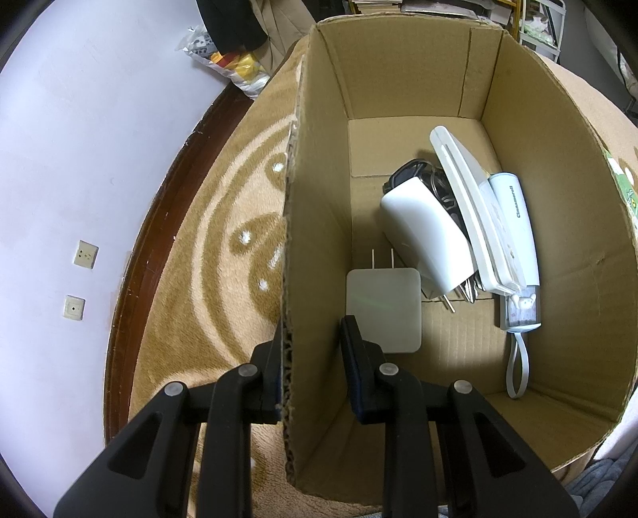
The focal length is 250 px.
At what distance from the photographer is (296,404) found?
63 mm

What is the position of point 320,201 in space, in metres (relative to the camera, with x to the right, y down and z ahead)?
(0.002, -0.025, 0.100)

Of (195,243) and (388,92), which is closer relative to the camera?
(388,92)

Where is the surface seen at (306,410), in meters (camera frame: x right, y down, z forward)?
(-0.003, 0.050, 0.071)

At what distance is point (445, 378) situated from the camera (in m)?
0.131

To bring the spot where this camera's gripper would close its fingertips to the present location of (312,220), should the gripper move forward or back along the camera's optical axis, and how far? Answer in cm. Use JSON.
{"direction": "back", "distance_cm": 4.2}

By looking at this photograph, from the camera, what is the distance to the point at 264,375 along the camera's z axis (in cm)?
7.7

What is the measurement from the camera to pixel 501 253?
0.302 ft

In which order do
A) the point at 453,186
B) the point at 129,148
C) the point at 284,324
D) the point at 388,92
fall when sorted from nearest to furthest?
the point at 284,324 < the point at 453,186 < the point at 388,92 < the point at 129,148

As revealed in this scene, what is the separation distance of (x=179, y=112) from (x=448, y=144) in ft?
3.466

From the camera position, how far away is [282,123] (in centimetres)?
24.7

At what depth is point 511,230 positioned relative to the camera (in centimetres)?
12.0

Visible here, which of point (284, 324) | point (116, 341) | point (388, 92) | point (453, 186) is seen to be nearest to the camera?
point (284, 324)

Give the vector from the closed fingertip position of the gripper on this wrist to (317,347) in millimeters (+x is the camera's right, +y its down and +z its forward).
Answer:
(1, -3, -44)

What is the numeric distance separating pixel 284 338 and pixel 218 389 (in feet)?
0.094

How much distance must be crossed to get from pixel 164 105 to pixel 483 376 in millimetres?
1131

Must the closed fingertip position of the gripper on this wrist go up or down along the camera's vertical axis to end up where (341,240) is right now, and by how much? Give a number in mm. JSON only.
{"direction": "up", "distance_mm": 46}

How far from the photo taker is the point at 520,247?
11.6cm

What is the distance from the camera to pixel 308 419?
0.235 feet

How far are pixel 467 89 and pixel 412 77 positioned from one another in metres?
0.052

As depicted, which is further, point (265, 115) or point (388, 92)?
point (265, 115)

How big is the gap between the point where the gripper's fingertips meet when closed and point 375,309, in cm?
3.6

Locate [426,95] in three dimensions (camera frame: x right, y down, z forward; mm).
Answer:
(94, -141, 160)

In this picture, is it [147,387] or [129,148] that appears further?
[129,148]

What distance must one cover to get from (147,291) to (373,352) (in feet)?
3.433

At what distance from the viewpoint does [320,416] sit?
0.277 feet

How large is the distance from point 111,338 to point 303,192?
1129mm
